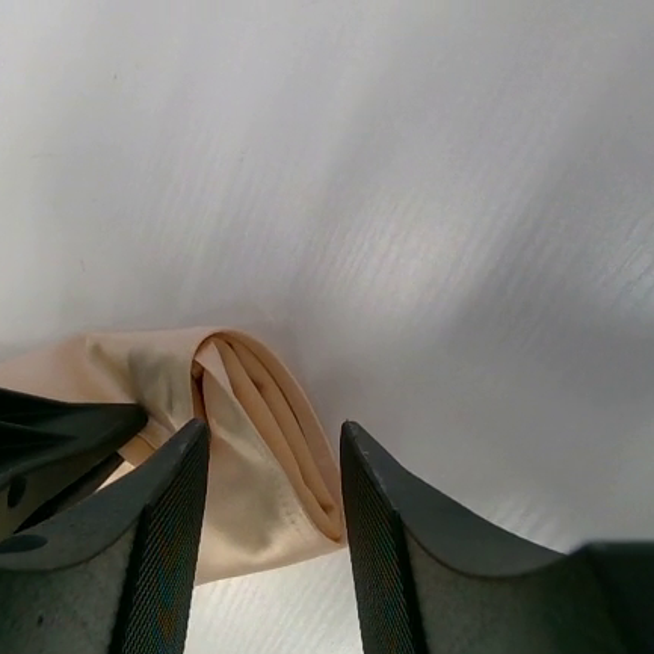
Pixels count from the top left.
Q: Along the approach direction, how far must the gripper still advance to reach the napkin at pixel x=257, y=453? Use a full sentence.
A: Measured along the approach axis, the fingertips are short of the napkin at pixel x=257, y=453 by 1.2 cm.
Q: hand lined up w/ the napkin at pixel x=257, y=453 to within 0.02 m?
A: No.
